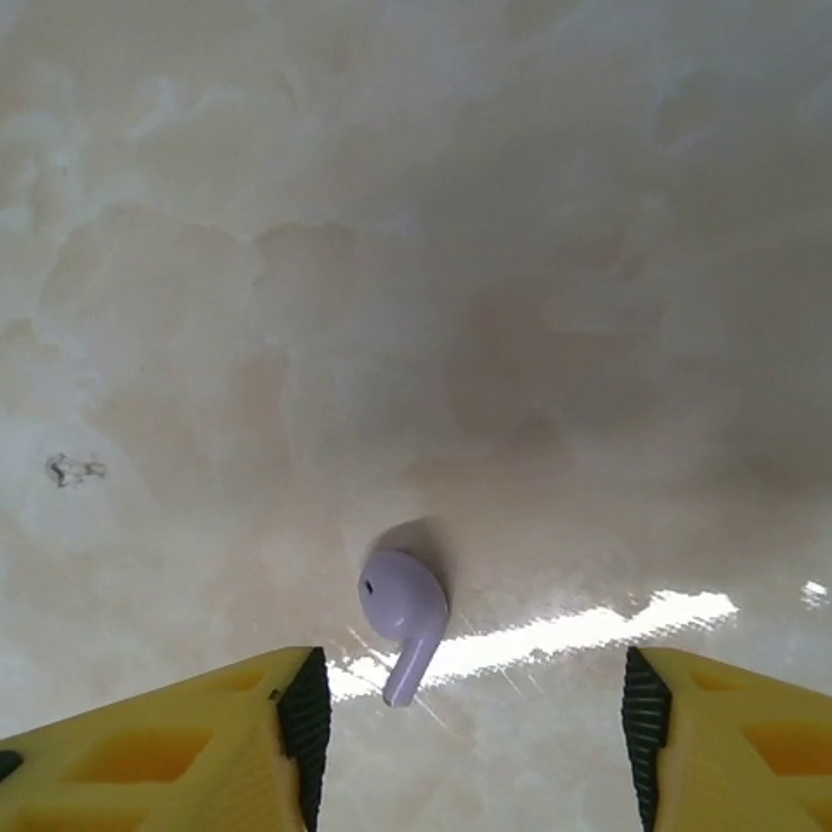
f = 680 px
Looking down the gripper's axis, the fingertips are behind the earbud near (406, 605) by 1.1 inches.
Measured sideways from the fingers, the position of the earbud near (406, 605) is 0.5 inches to the left.
